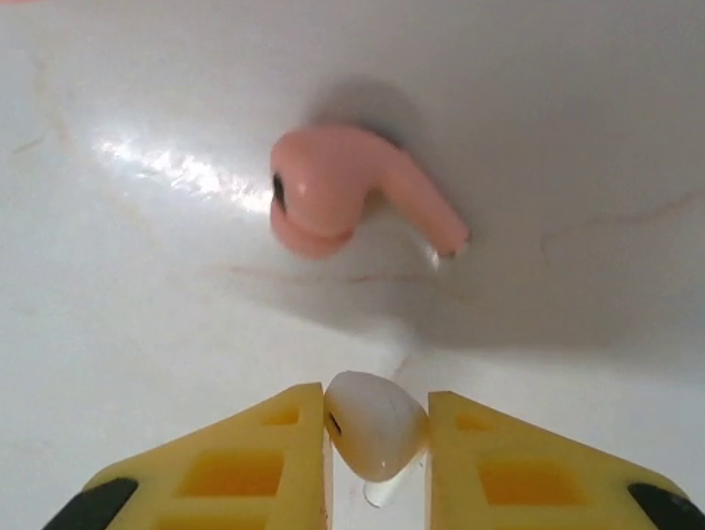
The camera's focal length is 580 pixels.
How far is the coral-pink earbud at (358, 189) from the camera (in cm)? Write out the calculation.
Actual size ≈ 2.5 cm
Edges: (272, 191), (439, 189)
Apparent size = √((439 - 272)² + (191 - 189)²) = 167 px
Distance from the camera = focal length · actual size / apparent size = 580 · 2.5 / 167 = 8.7 cm
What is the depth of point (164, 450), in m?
0.070
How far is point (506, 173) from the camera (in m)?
0.088
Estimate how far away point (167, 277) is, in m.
0.106
